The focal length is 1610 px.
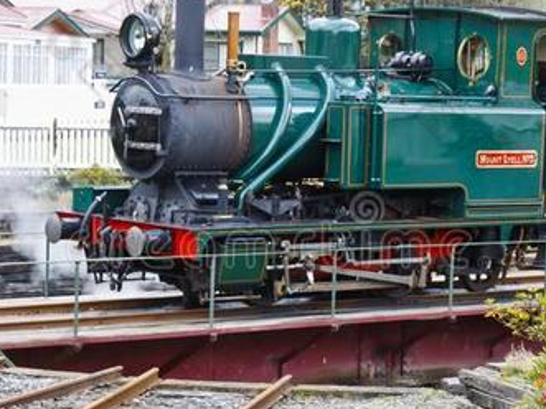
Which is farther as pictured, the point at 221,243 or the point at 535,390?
the point at 221,243

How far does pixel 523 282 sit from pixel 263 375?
434 centimetres

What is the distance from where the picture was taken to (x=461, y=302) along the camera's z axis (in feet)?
56.0

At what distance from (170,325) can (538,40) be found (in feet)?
17.7

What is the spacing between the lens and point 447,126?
655 inches

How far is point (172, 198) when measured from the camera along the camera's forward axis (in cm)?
1575

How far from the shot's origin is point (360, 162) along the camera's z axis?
16.1m

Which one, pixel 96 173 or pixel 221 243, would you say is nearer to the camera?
pixel 221 243

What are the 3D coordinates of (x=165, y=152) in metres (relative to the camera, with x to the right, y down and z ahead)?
(-1.02, -0.49, 15.31)

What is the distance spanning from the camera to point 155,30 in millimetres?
15766

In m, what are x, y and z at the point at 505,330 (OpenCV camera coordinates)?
(2.50, 1.35, 17.24)

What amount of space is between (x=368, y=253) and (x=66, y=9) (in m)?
36.6

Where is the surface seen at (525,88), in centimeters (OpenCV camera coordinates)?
(272, -125, 1736)

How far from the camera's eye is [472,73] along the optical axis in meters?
17.3

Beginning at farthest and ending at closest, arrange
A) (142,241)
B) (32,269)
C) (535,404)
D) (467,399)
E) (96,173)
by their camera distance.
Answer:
(96,173) > (32,269) > (142,241) > (467,399) > (535,404)

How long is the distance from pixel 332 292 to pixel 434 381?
1908 millimetres

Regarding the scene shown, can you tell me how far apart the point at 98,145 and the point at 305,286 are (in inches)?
424

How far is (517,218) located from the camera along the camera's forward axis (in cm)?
1748

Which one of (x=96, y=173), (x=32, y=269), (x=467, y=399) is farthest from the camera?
(x=96, y=173)

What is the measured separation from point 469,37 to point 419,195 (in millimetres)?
1770

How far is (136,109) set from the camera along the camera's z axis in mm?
15648

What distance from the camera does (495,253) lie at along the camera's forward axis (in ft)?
58.1
